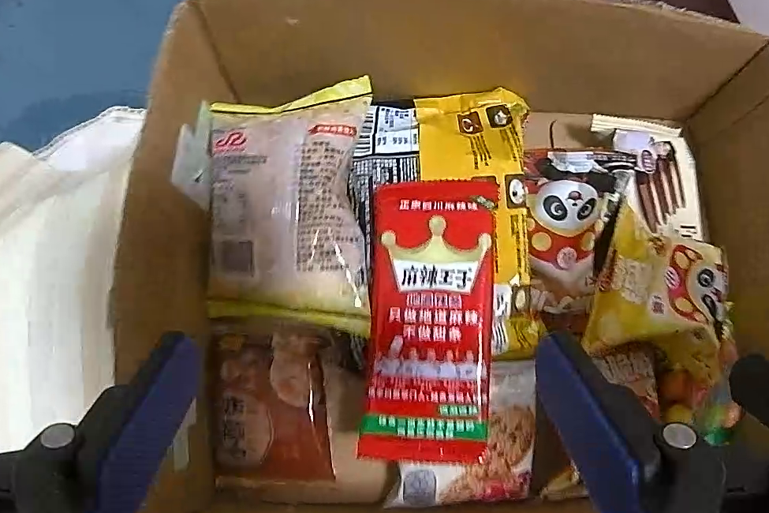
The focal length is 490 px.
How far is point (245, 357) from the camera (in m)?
0.229
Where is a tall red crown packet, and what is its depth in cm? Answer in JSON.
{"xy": [438, 229], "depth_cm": 21.9}
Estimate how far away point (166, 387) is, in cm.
8.8
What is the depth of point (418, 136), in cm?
24.4
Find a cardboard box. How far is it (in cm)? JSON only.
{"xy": [263, 43], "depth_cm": 22.8}
